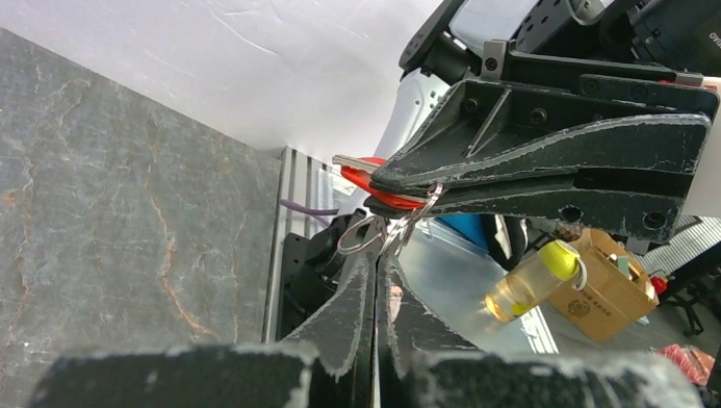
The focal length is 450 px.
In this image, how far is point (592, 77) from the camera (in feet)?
0.584

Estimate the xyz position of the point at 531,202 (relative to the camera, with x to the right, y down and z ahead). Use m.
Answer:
(0.067, -0.001, 0.174)

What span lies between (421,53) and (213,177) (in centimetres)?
31.9

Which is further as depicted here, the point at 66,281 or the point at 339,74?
the point at 339,74

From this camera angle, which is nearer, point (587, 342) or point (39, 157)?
point (39, 157)

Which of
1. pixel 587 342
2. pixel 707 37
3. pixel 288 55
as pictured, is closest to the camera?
pixel 707 37

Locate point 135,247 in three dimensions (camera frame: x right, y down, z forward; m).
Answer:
(-0.232, 0.045, 0.475)

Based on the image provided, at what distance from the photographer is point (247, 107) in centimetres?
71.4

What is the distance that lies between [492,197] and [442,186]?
0.022 meters

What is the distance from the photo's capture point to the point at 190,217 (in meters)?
0.546

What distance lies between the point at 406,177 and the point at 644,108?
0.322 ft

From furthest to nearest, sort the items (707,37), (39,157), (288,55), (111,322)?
(288,55) → (39,157) → (111,322) → (707,37)

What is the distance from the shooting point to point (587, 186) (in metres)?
0.173

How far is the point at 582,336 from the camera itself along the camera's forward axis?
2765mm

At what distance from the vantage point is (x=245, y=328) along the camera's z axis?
0.485 m

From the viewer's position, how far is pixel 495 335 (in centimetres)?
74.8

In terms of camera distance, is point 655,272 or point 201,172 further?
point 655,272

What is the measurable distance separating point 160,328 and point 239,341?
0.078m

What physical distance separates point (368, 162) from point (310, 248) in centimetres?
32.7

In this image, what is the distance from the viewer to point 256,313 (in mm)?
506

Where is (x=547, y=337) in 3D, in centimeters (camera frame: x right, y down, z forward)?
(36.2, 25.8, 84.6)

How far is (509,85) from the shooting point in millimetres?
194

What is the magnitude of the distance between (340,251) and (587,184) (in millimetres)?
300
